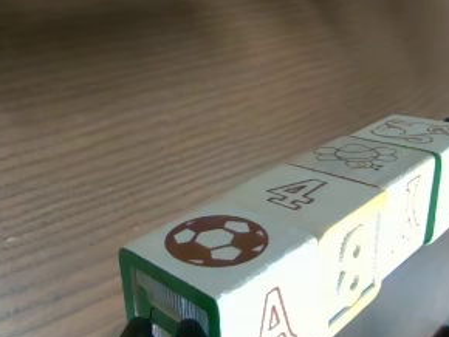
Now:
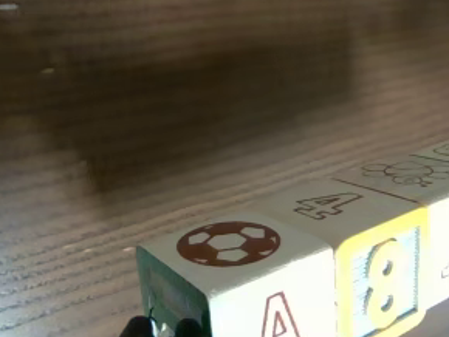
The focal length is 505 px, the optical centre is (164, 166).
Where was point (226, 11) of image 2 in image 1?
[71, 42]
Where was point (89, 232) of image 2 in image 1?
out of view
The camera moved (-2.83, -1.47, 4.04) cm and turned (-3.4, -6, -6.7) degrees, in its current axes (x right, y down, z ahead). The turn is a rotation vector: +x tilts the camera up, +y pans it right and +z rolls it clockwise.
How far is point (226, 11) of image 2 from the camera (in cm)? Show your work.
Match in image 1: (71, 42)
Lens distortion: small
Without the rotation = (71, 42) rotated by (3.4, 6, 6.7) degrees = (140, 4)
Shift in x = 140 − 226 = -86 px
Pixels from centre = 140 − 164 = -24 px
Depth = (focal length × move right − pixels from centre × move ahead) ÷ shift = (505 × (-2.83) − (-24) × 4.04) ÷ (-86) = (-1429.15 − (-96.96)) ÷ (-86) = -1332.19 ÷ (-86) = 15.5 cm
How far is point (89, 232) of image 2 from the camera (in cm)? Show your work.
Match in image 1: out of view, so can't triangulate
Depth by eye ≈ 14.4 cm
